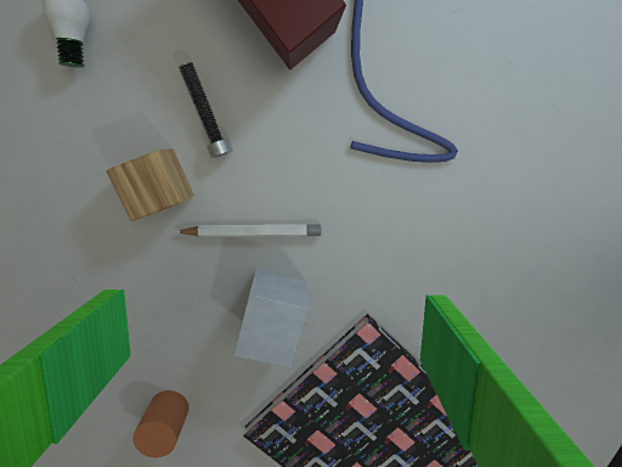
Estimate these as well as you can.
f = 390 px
[request] From where this photo was taken, how far away is the bulb seen at [68, 28]?
A: 0.571 m B: 0.271 m
[reply] B
[request] quick q: the cube seen at [150, 184] farther from cam than the cylinder seen at [160, 425]?
A: No B: Yes
[reply] A
[request] How much distance separates the camera from the block seen at [272, 319]?
A: 0.293 m B: 0.503 m
[reply] A
[request] Which is farther from the spot the photo was taken from, the book seen at [360, 410] or point [197, 153]?
A: point [197, 153] B: the book seen at [360, 410]
[reply] B
[request] Estimate how far from the lens the bolt seen at [204, 111] is.
A: 0.157 m B: 1.077 m C: 0.298 m D: 0.567 m
[reply] C
[request] How far away from the viewer does the pencil seen at [253, 230] sit?
A: 0.494 m B: 0.325 m
[reply] B
[request] In the actual world, the cube seen at [150, 184] is how far from the block seen at [272, 319]?
A: 0.265 m B: 0.067 m C: 0.133 m
[reply] C
